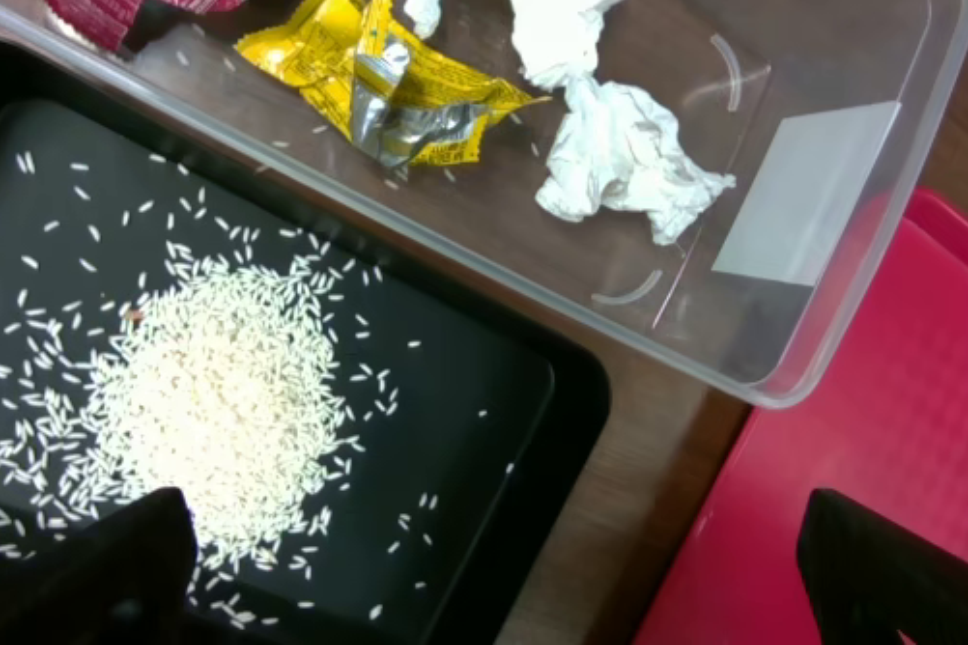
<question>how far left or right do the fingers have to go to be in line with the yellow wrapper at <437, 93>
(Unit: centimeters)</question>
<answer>Left by 2.5 centimeters.</answer>
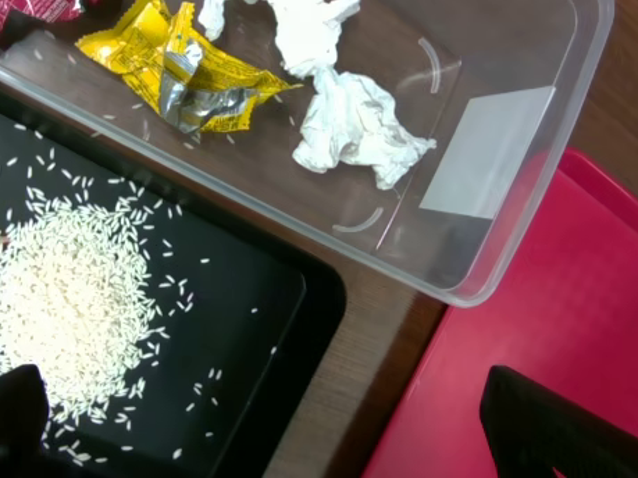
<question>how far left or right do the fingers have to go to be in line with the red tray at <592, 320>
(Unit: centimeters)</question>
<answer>Right by 27.3 centimeters.</answer>
